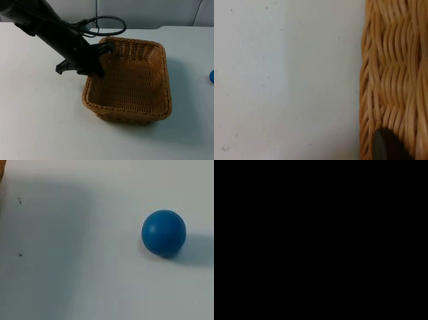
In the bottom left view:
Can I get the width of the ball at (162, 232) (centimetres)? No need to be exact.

4 centimetres

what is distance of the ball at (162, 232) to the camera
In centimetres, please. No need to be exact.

48 centimetres

